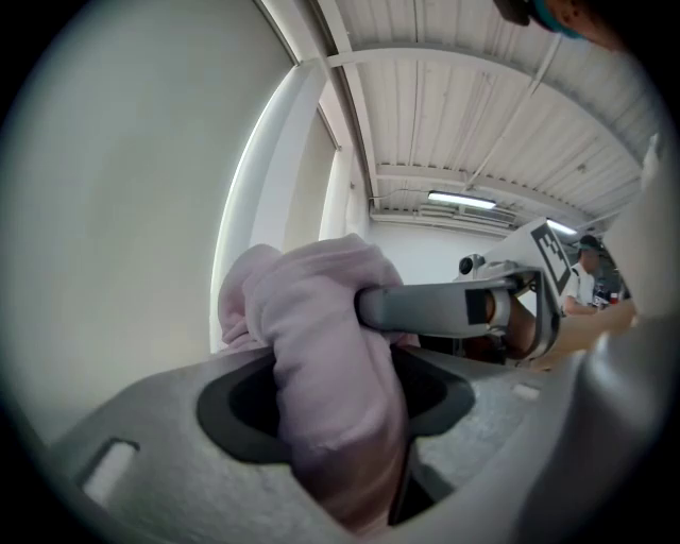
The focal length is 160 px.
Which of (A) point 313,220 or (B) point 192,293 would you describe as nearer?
(B) point 192,293

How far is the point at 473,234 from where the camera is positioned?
3.112 meters

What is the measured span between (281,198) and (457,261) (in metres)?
3.907

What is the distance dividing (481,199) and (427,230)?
60.27 inches

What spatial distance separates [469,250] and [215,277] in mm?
4399

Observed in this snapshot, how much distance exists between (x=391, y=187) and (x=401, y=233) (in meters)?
1.193

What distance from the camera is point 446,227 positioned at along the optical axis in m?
3.274

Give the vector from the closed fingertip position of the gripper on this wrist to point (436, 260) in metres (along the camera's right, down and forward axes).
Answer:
(2.210, -0.240, 3.242)

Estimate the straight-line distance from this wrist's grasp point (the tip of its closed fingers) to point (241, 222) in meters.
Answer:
0.655

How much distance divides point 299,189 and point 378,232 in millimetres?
2994

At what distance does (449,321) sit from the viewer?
0.219ft

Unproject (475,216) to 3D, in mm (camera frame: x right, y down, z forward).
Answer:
(2714, -1054, 2552)

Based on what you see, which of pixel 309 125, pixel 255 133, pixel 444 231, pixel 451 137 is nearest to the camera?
pixel 255 133

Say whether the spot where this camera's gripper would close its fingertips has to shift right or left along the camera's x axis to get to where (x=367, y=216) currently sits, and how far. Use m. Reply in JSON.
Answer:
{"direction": "right", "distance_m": 0.564}

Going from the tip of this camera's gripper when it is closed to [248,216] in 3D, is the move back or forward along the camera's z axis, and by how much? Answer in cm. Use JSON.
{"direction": "forward", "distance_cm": 45.7}

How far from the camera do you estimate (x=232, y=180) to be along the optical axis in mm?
575

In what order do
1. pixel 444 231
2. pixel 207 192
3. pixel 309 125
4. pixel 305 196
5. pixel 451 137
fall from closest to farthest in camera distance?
pixel 207 192 < pixel 309 125 < pixel 305 196 < pixel 451 137 < pixel 444 231

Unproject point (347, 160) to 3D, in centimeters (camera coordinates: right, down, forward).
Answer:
(9.6, -119.9, 158.1)

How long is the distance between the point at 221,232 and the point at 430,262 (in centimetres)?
381.7

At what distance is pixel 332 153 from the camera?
1.513m

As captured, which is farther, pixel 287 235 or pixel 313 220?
pixel 313 220

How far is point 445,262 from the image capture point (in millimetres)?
3282

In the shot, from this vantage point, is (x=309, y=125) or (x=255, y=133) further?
(x=309, y=125)

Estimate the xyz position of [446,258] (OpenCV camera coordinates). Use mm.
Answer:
(2465, -236, 3282)

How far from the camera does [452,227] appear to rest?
3222 mm

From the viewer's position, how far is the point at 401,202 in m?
3.328

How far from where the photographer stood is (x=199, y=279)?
1.659ft
